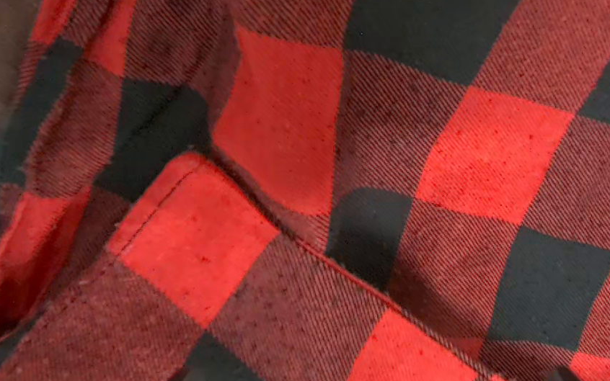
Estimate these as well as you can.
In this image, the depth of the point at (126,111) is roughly 14 cm.
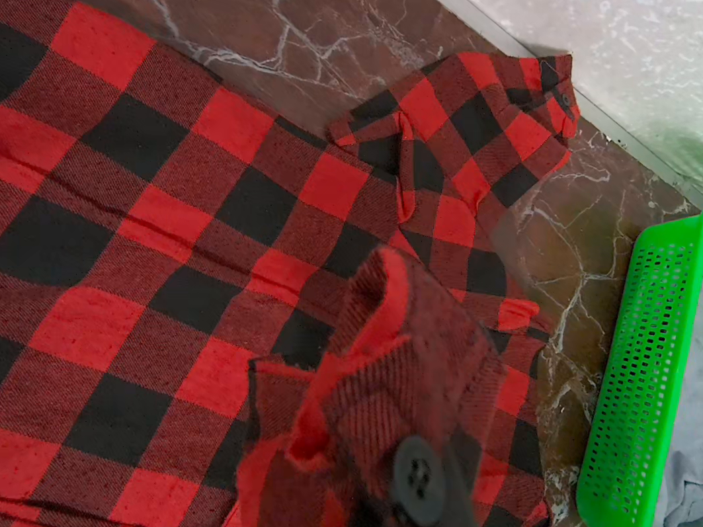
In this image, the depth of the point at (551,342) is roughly 43 cm.
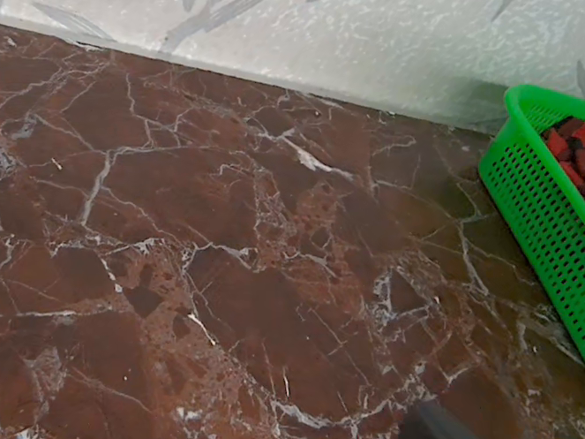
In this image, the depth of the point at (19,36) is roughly 52 cm.
